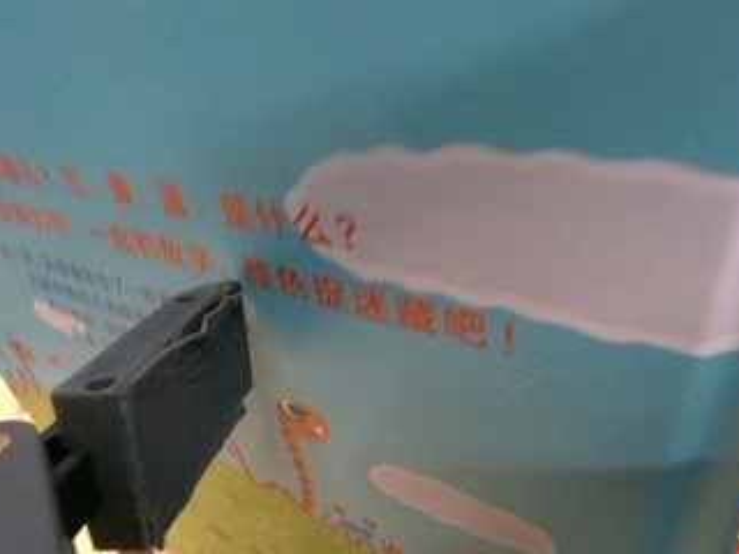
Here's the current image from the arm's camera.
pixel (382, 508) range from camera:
10.3cm.
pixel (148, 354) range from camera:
7.0cm.
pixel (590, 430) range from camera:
6.8cm.
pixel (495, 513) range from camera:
8.6cm.
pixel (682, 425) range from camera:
6.1cm.
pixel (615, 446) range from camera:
6.7cm.
